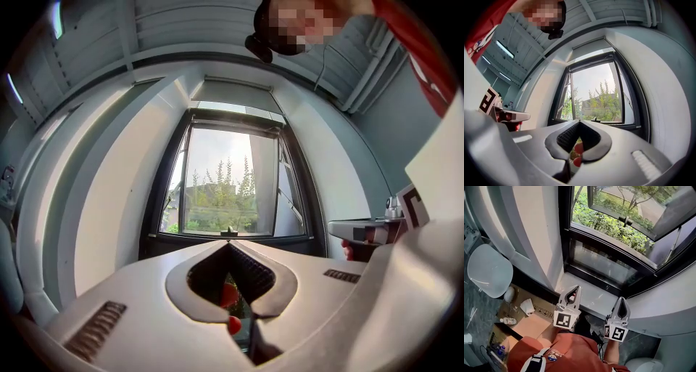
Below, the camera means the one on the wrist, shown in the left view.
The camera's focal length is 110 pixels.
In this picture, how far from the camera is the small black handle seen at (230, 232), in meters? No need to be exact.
0.71m.
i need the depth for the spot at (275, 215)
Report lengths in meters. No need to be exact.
0.76m.
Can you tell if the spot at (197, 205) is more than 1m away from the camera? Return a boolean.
False
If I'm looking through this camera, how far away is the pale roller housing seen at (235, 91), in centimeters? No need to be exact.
83cm.
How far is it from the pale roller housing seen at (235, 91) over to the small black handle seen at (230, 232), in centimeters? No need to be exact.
121cm.
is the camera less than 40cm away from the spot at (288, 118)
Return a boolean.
False
